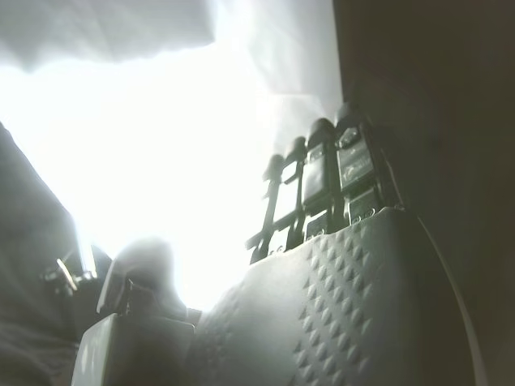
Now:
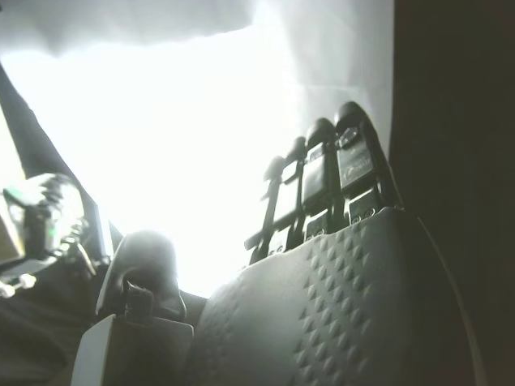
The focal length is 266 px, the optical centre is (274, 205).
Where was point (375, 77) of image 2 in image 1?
[325, 85]
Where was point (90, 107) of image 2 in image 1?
[64, 122]
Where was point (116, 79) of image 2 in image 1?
[89, 95]
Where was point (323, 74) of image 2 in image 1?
[280, 84]
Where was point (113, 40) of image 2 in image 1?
[84, 57]
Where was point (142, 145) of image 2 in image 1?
[118, 157]
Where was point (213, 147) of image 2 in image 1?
[187, 157]
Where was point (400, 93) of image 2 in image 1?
[348, 99]
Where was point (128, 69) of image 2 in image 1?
[100, 84]
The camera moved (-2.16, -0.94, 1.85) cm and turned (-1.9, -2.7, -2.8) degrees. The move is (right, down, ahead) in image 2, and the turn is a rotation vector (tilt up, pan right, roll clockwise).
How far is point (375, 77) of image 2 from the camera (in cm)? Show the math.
Same point in image 1: (325, 85)
Lens distortion: small
Corrected for the turn = (325, 85) rotated by (1.9, 2.7, 2.8) degrees = (345, 76)
Shift in x = 345 − 375 = -30 px
Pixels from centre = 345 − 274 = 71 px
Depth = (focal length × move right − pixels from centre × move ahead) ÷ shift = (266 × (-2.16) − 71 × 1.85) ÷ (-30) = (-574.56 − 131.35) ÷ (-30) = -705.91 ÷ (-30) = 23.5 cm
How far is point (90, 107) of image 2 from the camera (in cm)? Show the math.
Same point in image 1: (64, 122)
Lens distortion: small
Corrected for the turn = (64, 122) rotated by (1.9, 2.7, 2.8) degrees = (86, 106)
Shift in x = 86 − 90 = -4 px, too small to triangulate
Depth ≈ 47.0 cm
